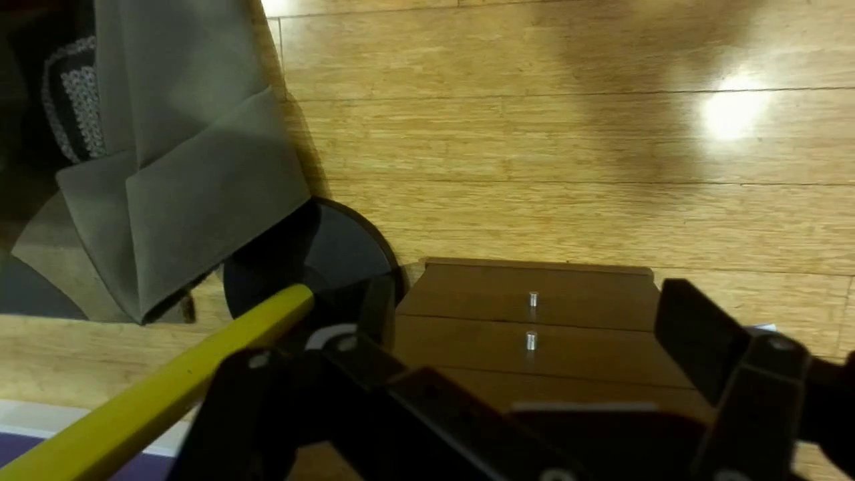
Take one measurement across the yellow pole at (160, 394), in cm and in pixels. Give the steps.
Real size: about 6.0 cm
Edges: (149, 376), (177, 420)
Size in the image = sqrt((177 - 149)^2 + (420 - 376)^2) = 52 px
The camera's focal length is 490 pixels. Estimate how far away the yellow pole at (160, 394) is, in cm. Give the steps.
Depth = focal length * real size / size in the image = 490 * 6.0 / 52 = 56.5 cm
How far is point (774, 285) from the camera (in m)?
0.767
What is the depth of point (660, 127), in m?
0.747
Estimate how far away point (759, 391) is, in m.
0.091
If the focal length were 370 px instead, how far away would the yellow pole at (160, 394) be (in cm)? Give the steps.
Depth = focal length * real size / size in the image = 370 * 6.0 / 52 = 42.7 cm
